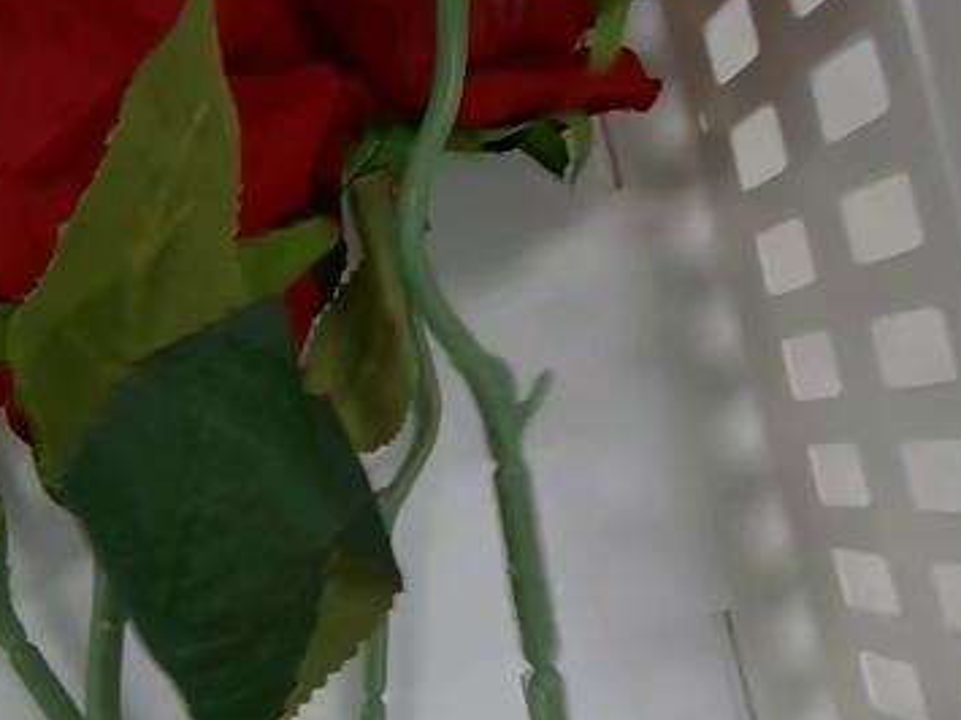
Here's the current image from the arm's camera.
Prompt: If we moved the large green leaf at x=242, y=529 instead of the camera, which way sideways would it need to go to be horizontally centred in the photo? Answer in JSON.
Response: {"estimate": "right"}

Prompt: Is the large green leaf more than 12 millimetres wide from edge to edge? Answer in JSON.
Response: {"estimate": true}

